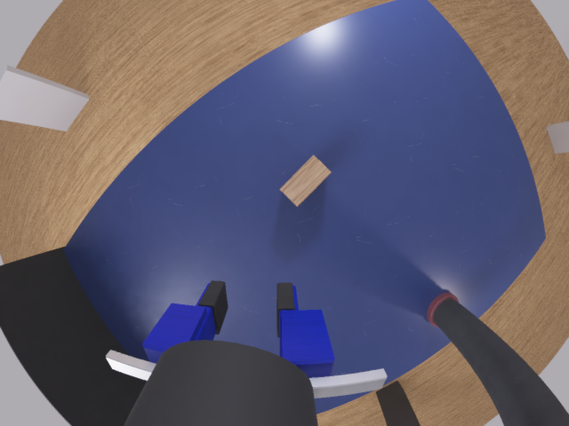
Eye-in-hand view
Work out how far pixel (365, 193) is from the camera's viewpoint.
a) 25.0cm b) 42.2cm c) 14.9cm
Answer: b) 42.2cm
Quick one: pixel (267, 23) or pixel (180, 145), which is farther out from the camera?
a) pixel (267, 23) b) pixel (180, 145)
Answer: a) pixel (267, 23)
Which has the larger distance to the camera, the block located at (305, 180) or pixel (204, 87)?
a) the block located at (305, 180) b) pixel (204, 87)
Answer: b) pixel (204, 87)
